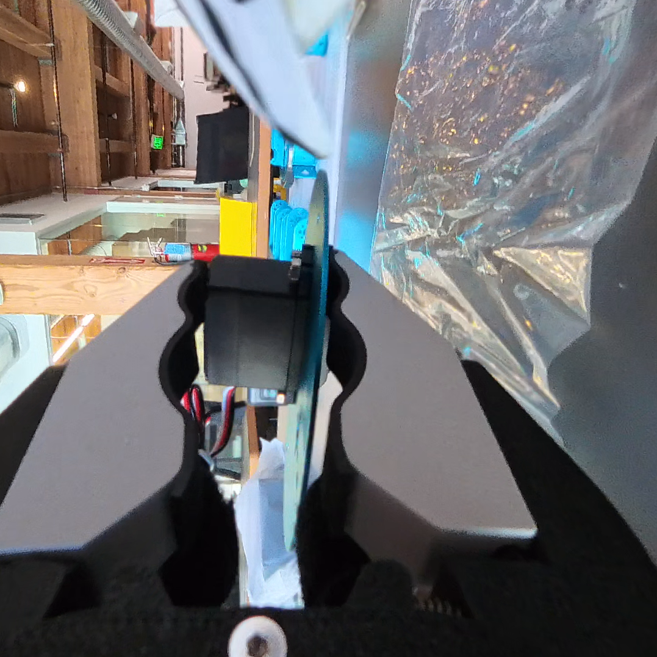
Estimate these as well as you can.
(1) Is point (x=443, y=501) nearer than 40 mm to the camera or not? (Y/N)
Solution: N.
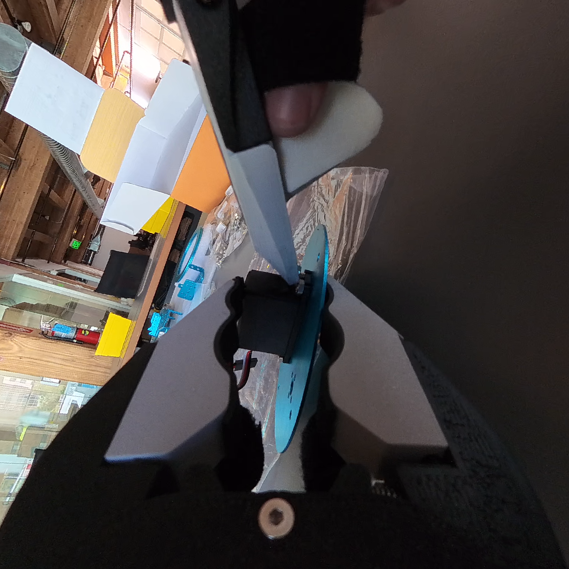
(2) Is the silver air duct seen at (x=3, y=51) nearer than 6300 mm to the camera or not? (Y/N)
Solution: Y.
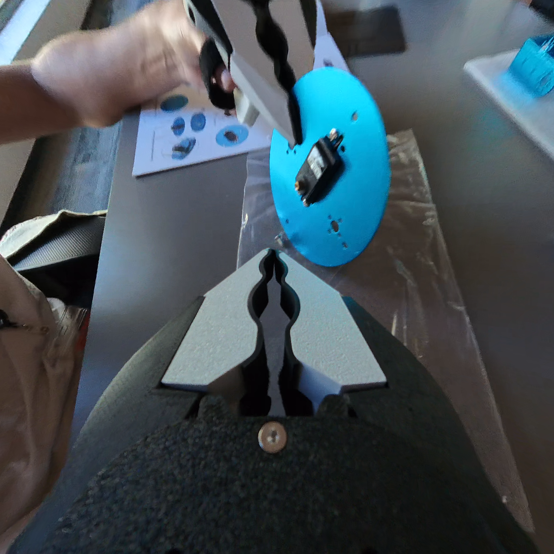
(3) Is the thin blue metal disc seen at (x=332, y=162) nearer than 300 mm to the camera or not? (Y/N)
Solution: Y.
